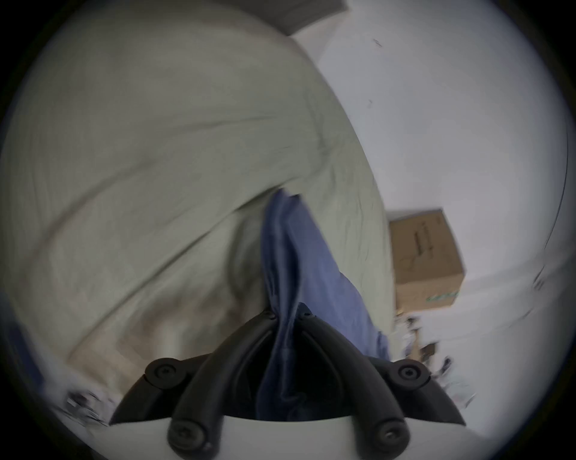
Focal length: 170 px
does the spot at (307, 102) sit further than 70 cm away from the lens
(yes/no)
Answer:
No.
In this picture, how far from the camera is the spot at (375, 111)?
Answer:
73.9 cm.
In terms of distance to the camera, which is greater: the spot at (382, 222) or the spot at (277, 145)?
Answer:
The spot at (382, 222).
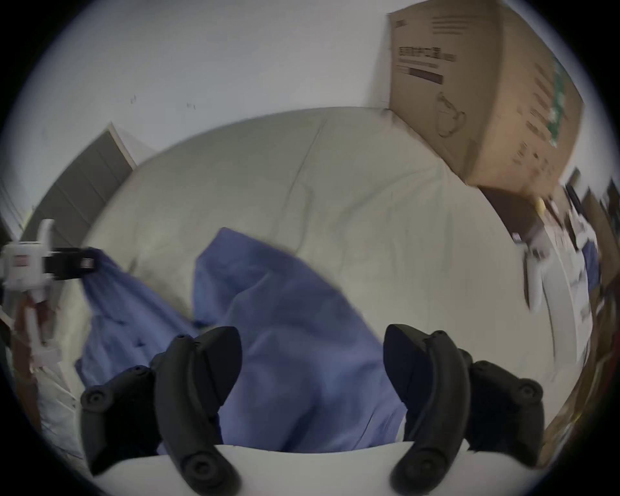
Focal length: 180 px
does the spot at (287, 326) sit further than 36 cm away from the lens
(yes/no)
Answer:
No.
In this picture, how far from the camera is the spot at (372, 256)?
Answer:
22.7 cm.
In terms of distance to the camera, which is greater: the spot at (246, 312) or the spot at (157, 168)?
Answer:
The spot at (157, 168).
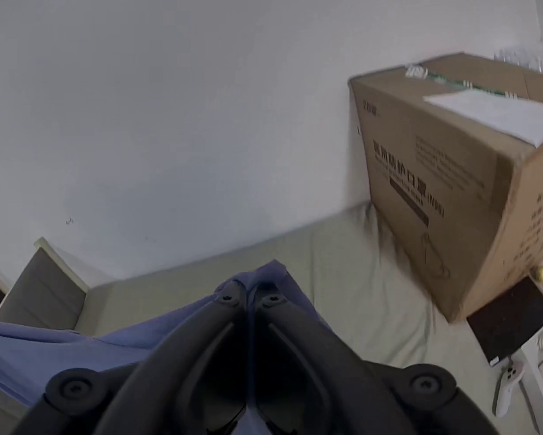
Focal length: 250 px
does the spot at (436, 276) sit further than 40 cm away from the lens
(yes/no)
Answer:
Yes.
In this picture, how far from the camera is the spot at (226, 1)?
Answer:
51.4 cm.
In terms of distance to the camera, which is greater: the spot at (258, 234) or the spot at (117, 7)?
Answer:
The spot at (258, 234).
